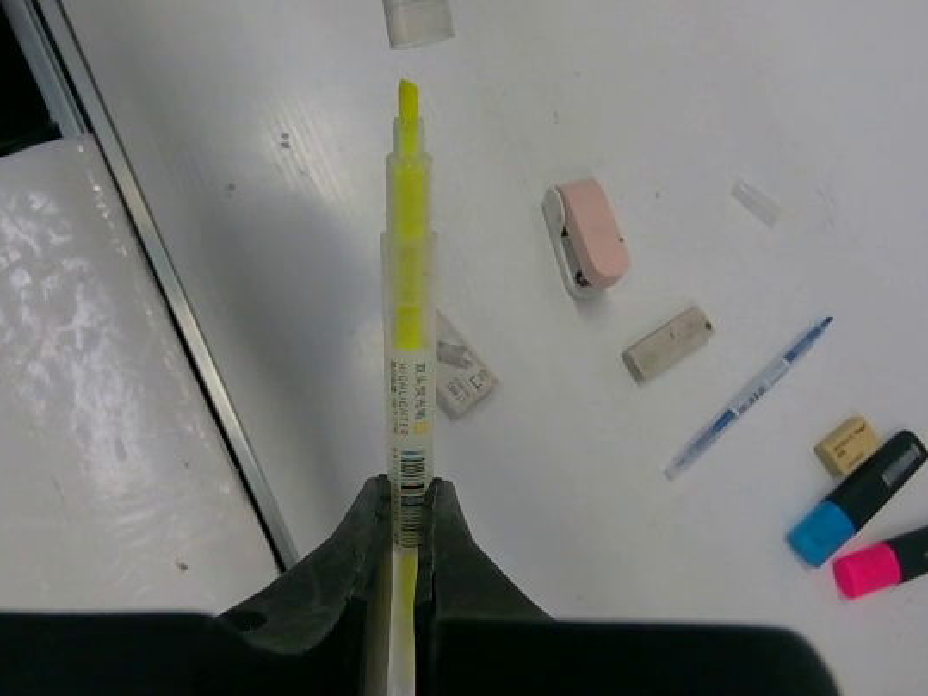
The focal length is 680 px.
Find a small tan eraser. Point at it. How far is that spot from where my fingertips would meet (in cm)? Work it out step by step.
Where the fingertips would meet: at (410, 495), depth ≈ 14.9 cm
Small tan eraser: at (847, 445), depth ≈ 40.8 cm
Ahead = object depth - fingertip depth = 40.8 - 14.9 = 25.9 cm
Right of the fingertips ≈ 25.6 cm
Down from the fingertips ≈ 0.3 cm
Distance = √(ahead² + right² + down²) = √(25.9² + 25.6² + 0.3²) = 36.4 cm
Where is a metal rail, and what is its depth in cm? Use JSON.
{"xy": [166, 293], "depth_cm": 36.8}
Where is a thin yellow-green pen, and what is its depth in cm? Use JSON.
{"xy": [408, 293], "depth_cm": 11.9}
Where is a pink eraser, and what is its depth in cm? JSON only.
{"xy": [586, 235], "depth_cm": 36.4}
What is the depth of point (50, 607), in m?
0.347
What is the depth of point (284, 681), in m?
0.045
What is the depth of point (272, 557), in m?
0.364
